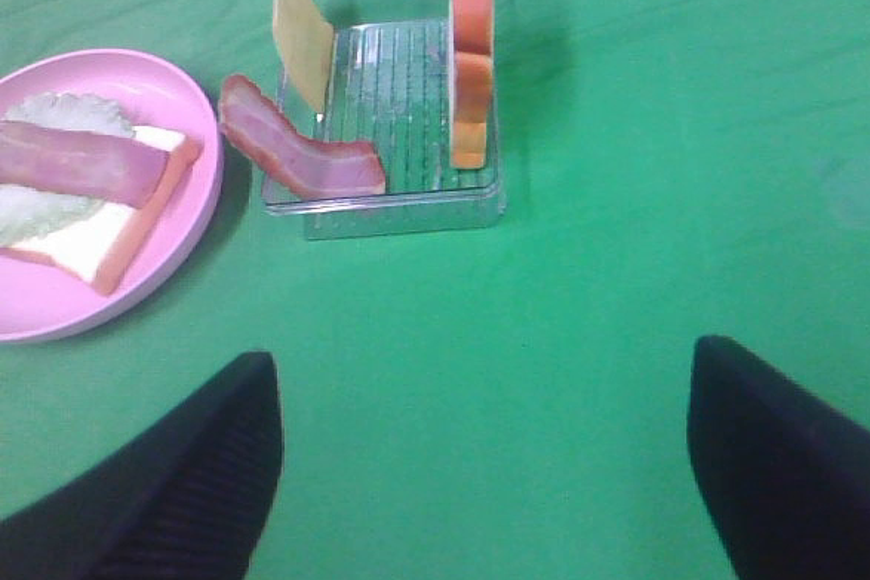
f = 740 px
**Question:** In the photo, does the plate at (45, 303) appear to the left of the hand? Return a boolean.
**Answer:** True

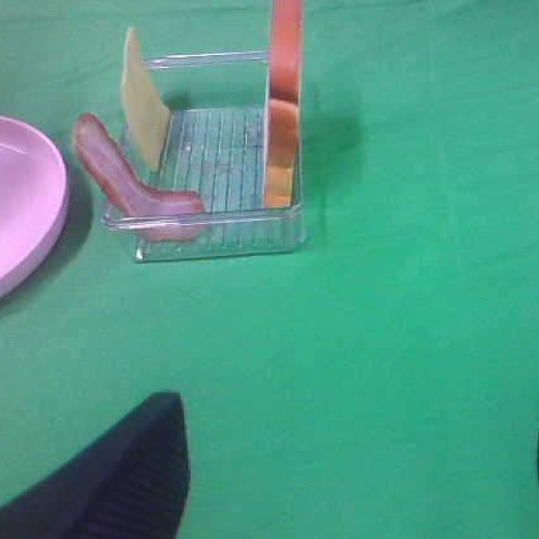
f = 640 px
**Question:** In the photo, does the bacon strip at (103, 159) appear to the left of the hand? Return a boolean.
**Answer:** True

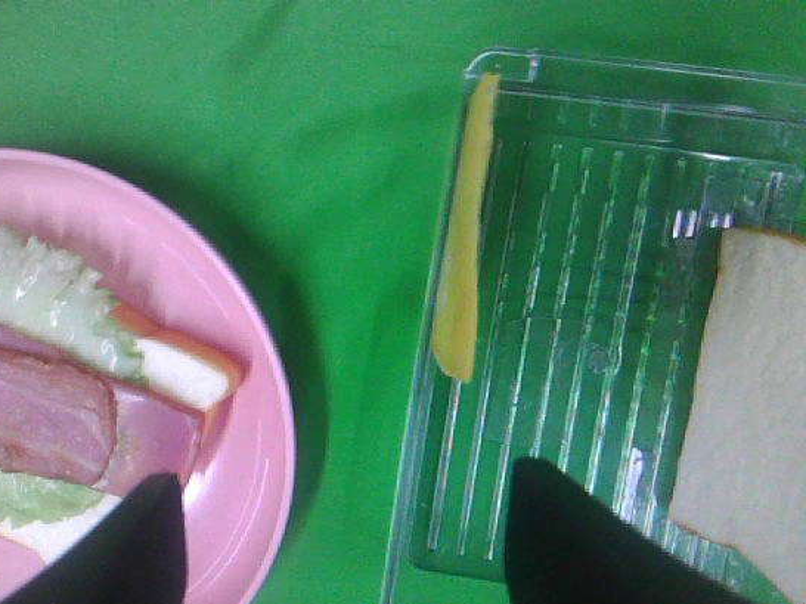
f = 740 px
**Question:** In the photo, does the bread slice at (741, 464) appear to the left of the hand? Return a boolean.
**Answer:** False

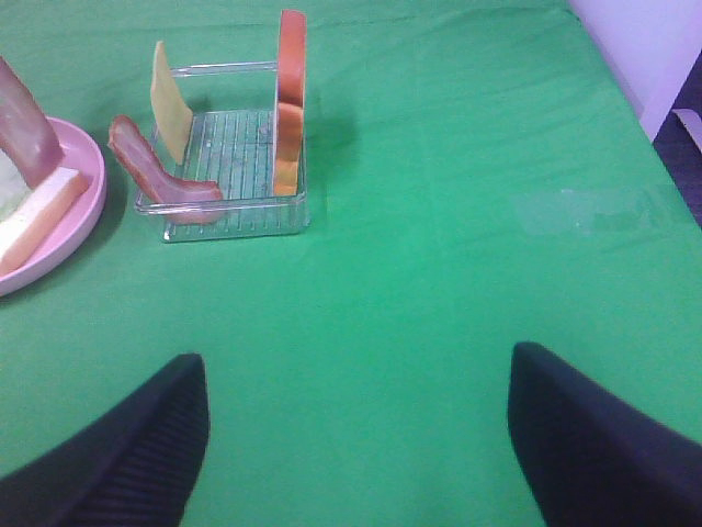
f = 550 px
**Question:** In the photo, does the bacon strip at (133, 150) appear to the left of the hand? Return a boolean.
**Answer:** True

